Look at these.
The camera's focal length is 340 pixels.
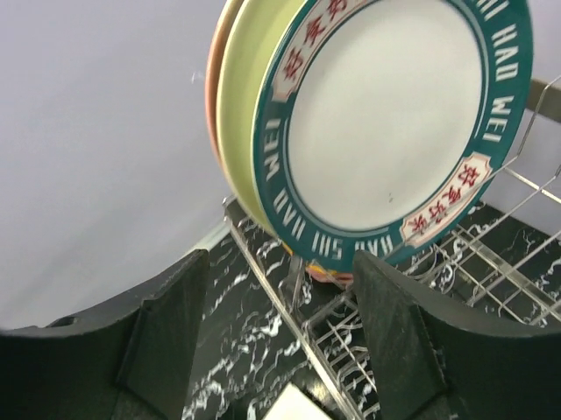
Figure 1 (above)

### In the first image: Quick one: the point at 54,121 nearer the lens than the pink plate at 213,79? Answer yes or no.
no

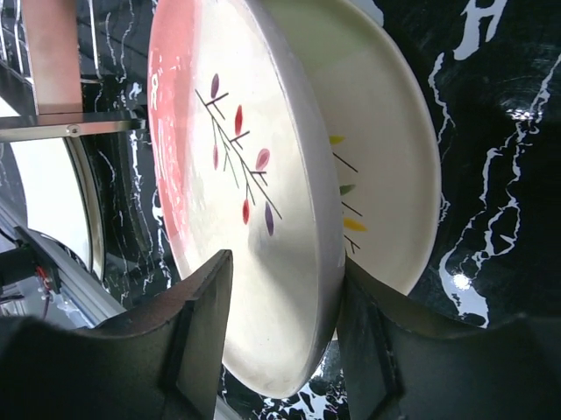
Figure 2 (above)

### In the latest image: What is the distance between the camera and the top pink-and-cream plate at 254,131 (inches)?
approximately 5.6 in

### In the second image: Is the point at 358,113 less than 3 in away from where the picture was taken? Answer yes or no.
no

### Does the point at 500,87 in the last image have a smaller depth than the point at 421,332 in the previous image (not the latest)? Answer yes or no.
no

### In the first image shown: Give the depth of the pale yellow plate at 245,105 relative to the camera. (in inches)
approximately 7.0 in

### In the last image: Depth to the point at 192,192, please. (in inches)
approximately 8.6 in

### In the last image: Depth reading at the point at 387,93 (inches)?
approximately 5.8 in

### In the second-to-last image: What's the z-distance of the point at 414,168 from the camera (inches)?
approximately 9.7 in

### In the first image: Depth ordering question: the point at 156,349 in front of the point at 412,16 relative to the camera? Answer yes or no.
yes

